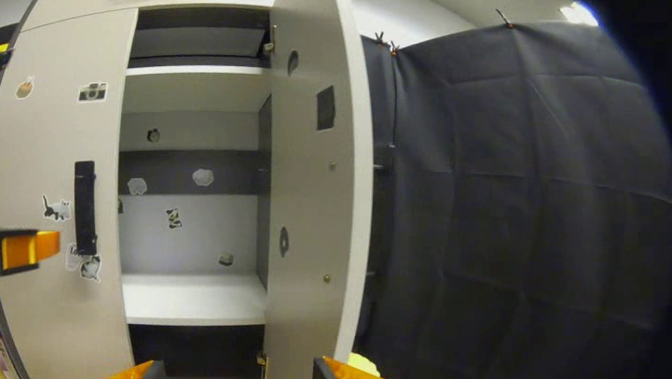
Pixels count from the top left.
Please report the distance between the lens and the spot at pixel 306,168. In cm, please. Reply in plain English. Close to 28.1 cm.
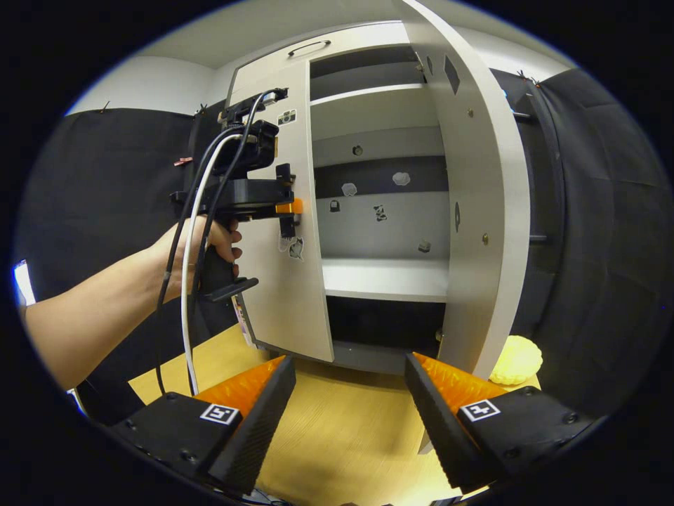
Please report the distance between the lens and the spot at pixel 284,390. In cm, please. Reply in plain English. Close to 11.4 cm.
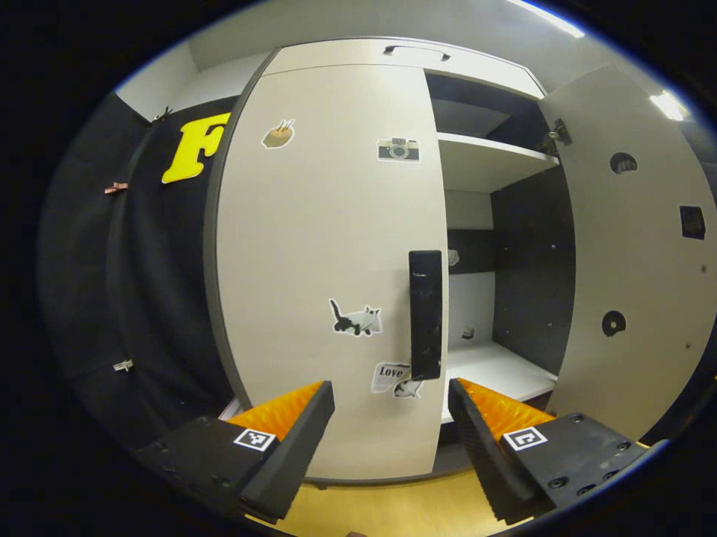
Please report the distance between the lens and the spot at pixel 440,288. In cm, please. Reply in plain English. Close to 20.2 cm.
